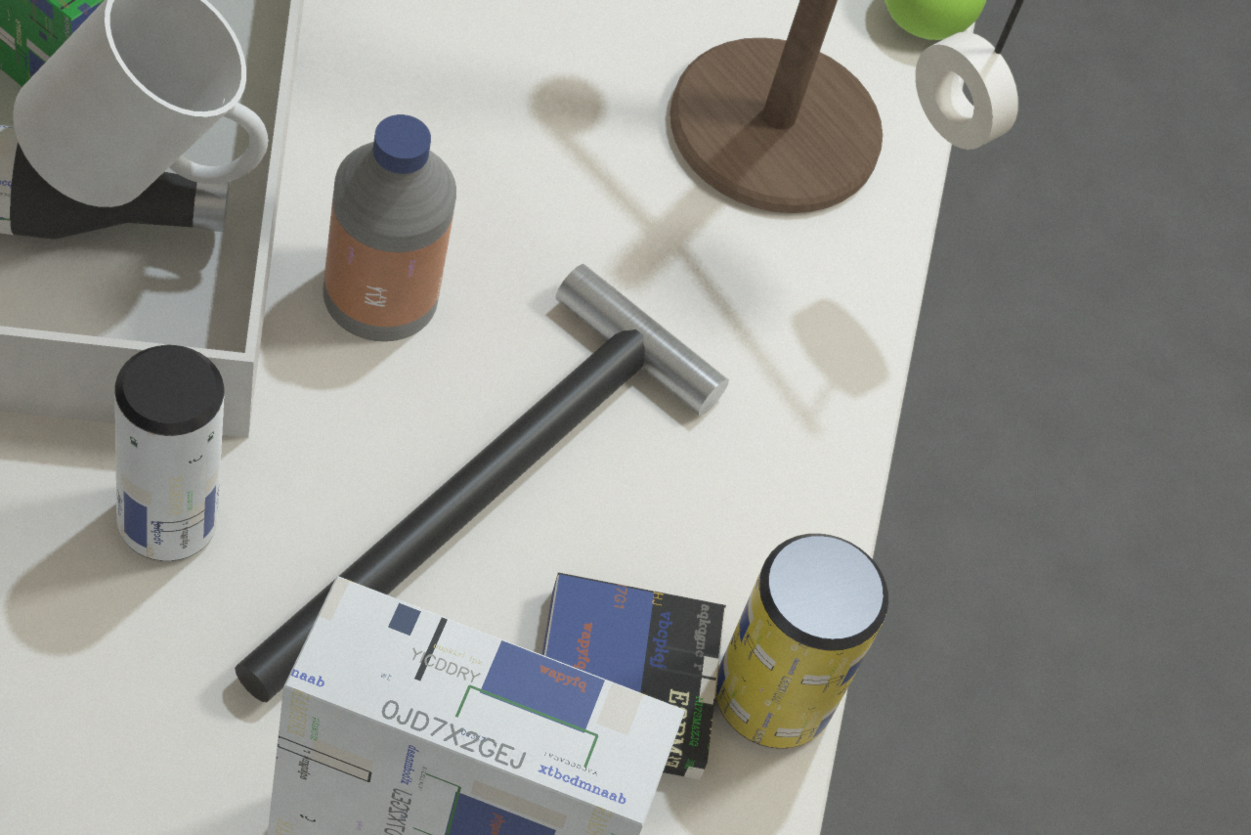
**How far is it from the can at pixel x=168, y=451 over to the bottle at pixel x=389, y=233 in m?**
0.19

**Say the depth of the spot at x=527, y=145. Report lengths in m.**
1.49

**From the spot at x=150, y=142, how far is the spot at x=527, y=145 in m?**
0.28

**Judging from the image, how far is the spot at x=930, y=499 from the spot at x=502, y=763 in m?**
1.25

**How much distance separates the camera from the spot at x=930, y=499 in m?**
2.22

